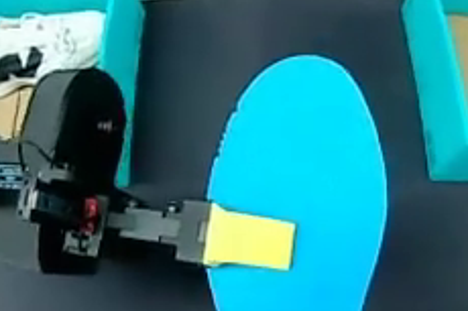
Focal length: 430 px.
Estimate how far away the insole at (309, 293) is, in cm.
20.3
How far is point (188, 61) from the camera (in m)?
0.60
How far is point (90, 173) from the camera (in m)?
0.21
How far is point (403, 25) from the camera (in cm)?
62.2
